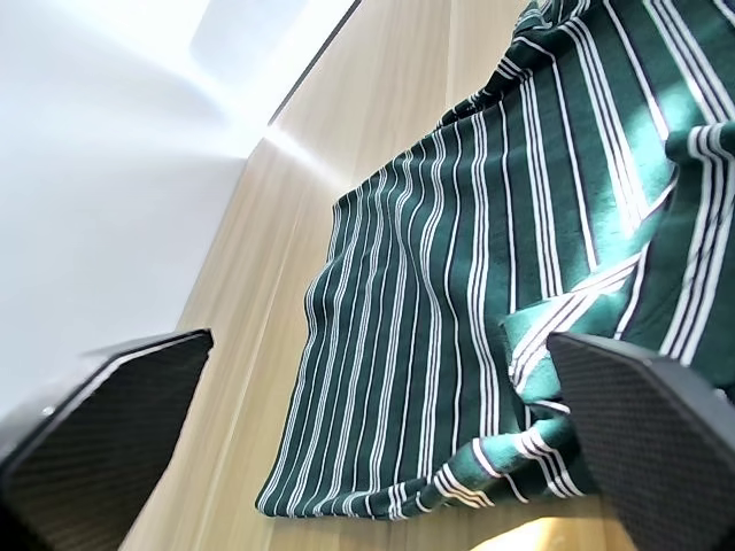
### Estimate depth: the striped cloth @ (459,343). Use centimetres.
18.1

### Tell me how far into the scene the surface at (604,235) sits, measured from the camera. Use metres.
0.149

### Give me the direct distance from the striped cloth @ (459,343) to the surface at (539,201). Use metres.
0.084

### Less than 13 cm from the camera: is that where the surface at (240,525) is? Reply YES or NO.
NO.

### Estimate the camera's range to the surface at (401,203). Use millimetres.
277

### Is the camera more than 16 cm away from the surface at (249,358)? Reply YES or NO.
YES.

